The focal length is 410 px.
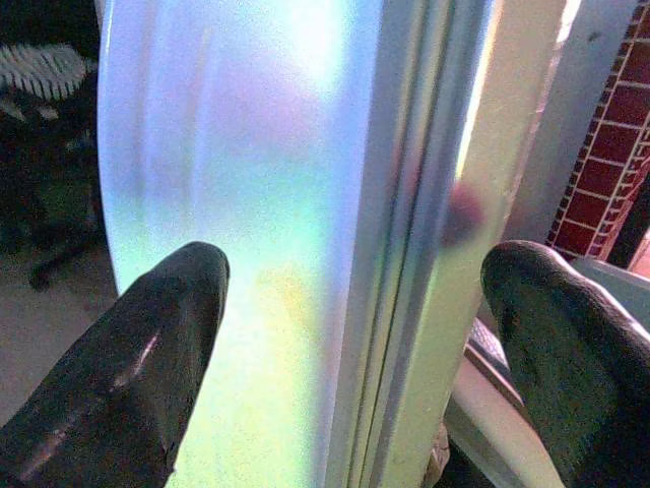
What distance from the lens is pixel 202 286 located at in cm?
7.9

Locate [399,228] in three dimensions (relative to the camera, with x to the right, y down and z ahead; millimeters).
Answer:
(19, -3, 105)

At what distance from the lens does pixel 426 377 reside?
0.413ft

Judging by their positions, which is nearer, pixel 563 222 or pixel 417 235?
pixel 417 235

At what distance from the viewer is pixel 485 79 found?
8.9 cm

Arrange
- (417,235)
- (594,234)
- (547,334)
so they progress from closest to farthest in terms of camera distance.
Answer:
1. (547,334)
2. (417,235)
3. (594,234)

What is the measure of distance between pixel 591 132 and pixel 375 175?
56.5 centimetres

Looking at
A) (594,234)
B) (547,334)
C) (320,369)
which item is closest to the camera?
(547,334)

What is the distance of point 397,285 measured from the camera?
0.367 ft

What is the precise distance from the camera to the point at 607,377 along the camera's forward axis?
0.060 meters

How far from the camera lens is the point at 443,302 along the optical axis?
111 mm

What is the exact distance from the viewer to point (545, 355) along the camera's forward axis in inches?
2.95

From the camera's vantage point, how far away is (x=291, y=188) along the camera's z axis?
5.24 inches

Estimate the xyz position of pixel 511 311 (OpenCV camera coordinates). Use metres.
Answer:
(0.040, 0.016, 0.089)

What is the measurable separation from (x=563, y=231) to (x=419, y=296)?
0.579 m

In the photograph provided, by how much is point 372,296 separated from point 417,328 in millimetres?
16

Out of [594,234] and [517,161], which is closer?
[517,161]

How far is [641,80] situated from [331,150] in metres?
0.544

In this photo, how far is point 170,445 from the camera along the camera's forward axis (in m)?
0.070

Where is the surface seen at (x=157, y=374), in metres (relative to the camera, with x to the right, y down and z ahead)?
(-0.026, 0.021, 0.063)

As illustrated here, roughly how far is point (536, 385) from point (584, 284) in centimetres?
2.1

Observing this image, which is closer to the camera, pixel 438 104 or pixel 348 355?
pixel 438 104

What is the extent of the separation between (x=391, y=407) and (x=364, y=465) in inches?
1.38
